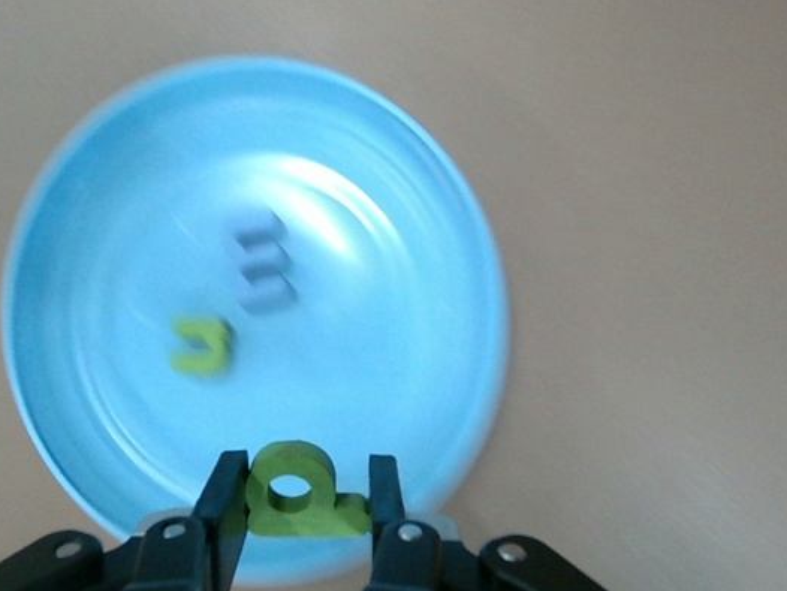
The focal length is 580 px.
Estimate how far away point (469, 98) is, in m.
0.235
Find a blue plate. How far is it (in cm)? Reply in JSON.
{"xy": [264, 196], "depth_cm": 24.0}
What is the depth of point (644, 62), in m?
0.225
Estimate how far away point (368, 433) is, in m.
0.227
